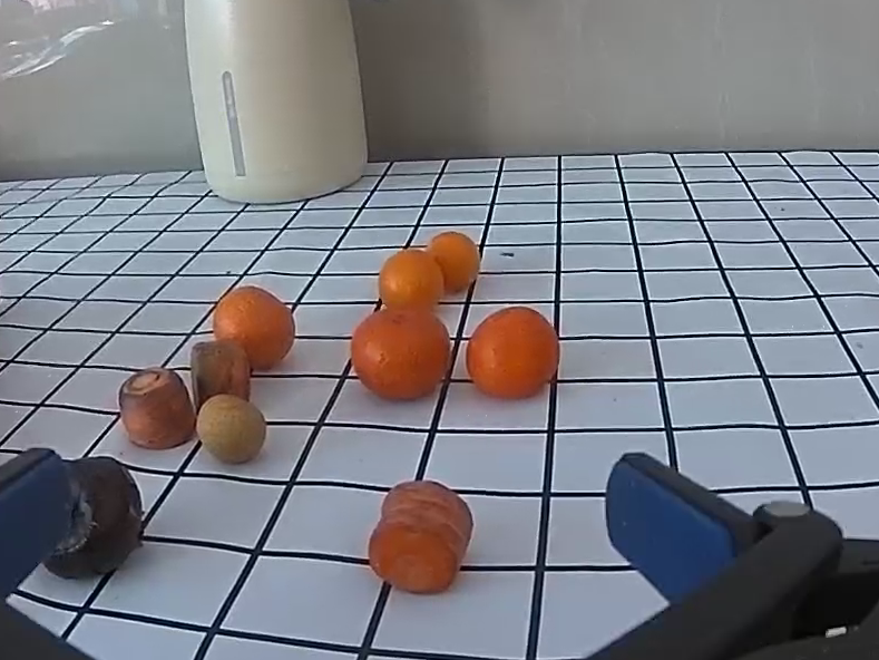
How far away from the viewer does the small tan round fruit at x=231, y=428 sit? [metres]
roughly 0.316 m
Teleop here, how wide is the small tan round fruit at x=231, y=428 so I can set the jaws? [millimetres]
roughly 28 mm
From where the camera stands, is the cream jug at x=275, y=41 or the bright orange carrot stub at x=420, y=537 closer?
the bright orange carrot stub
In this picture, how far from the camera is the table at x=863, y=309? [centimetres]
roughly 36.7 cm
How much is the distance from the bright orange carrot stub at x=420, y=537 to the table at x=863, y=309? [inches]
roughly 11.0 in
